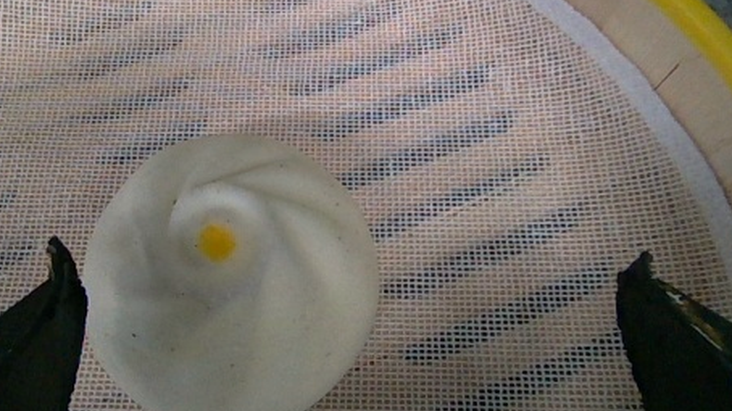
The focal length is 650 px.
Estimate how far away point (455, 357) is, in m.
0.132
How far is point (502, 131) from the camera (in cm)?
15.3
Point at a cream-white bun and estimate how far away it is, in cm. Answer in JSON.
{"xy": [231, 274], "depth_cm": 10.6}
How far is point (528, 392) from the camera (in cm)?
12.9
